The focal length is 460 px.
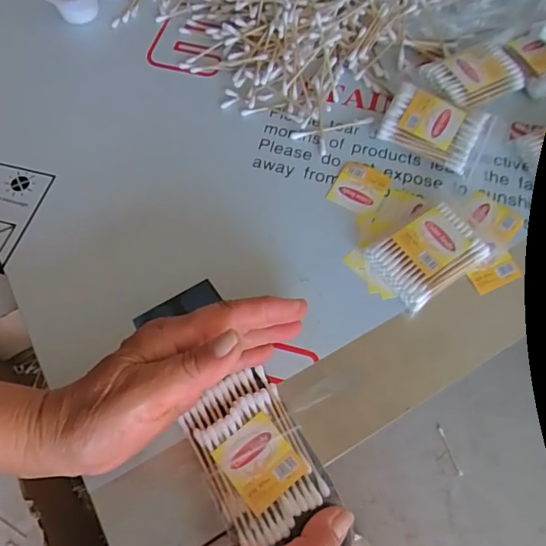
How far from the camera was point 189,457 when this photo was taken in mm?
283

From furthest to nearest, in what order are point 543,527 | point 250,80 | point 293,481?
point 543,527
point 250,80
point 293,481

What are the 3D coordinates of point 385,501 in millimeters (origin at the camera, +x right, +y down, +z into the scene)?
(166, 339, 685)

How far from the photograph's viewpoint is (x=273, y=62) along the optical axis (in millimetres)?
390

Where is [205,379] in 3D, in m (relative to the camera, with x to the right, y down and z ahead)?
(-0.034, 0.053, 0.230)

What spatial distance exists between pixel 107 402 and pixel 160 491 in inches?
3.60

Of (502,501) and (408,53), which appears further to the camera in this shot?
(502,501)

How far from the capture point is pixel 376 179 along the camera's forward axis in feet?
1.212

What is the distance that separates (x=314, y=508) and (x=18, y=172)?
328mm

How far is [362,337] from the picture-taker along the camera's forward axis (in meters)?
0.318

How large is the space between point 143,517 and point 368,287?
207 millimetres

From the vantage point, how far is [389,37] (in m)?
0.423

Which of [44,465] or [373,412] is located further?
[373,412]

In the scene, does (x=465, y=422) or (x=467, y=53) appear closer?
(x=467, y=53)

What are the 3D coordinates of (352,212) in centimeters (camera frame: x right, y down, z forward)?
(6.2, -4.7, 35.9)

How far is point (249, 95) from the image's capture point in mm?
399

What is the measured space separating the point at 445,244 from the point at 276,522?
212 mm

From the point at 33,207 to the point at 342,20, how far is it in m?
0.314

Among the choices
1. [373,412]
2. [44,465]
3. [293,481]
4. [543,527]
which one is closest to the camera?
[44,465]

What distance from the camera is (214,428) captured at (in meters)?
0.281

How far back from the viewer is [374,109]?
0.404 meters

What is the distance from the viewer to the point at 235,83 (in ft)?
1.318

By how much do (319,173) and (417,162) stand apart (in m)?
0.083
